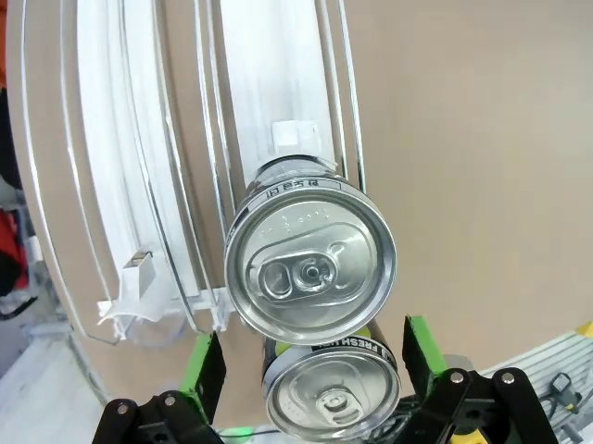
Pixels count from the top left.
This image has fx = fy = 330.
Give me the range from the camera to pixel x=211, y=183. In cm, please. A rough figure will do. ~23 centimetres
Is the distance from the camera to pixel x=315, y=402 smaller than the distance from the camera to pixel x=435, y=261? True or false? True
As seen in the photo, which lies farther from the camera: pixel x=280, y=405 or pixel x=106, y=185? Pixel x=106, y=185
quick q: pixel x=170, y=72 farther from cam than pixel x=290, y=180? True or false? True
